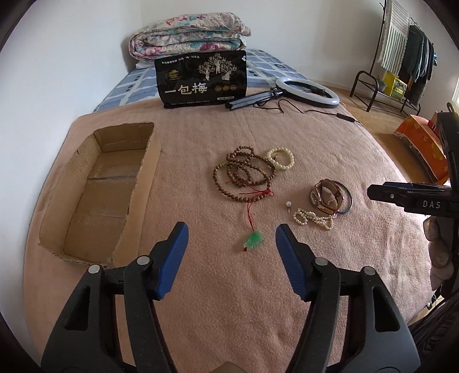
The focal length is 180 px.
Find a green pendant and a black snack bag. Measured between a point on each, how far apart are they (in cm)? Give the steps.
Green pendant: at (255, 237), depth ~ 22.8 cm
Black snack bag: at (201, 78), depth ~ 40.0 cm
Gap across the image ~ 35.8 cm
Depth gap = 40.0 - 22.8 = 17.2 cm
Straight-line distance = sqrt(gap across the image**2 + depth gap**2) = sqrt(35.8**2 + 17.2**2) = 39.7 cm
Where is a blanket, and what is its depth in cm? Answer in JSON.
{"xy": [211, 31], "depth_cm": 76.7}
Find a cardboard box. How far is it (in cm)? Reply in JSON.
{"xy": [93, 220], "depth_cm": 22.3}
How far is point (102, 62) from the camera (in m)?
0.522
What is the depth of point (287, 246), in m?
0.091
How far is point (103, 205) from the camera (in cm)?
24.3
